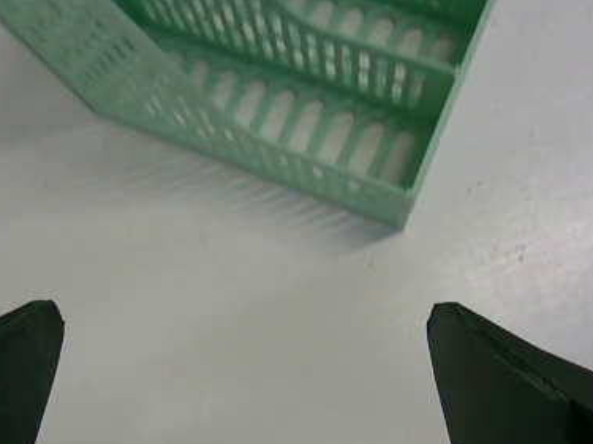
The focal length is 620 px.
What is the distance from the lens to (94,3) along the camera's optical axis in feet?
0.882

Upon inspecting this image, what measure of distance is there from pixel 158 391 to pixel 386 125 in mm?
249

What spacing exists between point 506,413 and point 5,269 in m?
0.438

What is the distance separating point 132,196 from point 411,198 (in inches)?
8.60

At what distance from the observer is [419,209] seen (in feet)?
1.442

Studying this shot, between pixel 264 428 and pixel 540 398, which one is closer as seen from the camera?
pixel 540 398

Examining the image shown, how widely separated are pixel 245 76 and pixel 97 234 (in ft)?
0.535

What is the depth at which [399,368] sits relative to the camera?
0.416 meters

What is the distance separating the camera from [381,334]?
1.386 feet

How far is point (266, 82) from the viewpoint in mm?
468

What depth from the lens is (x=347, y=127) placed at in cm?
45.6

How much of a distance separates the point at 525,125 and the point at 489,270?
4.26 inches

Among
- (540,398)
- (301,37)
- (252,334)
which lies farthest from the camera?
(252,334)

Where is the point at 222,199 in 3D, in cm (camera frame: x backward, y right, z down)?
(-45.4, -5.5, -1.6)

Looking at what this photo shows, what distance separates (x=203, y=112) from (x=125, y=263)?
0.147 metres

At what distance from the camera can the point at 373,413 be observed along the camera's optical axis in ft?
1.348

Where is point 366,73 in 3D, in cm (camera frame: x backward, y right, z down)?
(-41.6, 4.6, -9.8)

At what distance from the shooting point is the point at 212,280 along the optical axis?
1.448 feet

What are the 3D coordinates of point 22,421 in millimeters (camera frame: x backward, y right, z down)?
(-124, -57, 41)

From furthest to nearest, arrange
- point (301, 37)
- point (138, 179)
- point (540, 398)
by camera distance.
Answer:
point (138, 179) → point (301, 37) → point (540, 398)

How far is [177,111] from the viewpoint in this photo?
14.96 inches

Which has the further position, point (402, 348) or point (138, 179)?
point (138, 179)
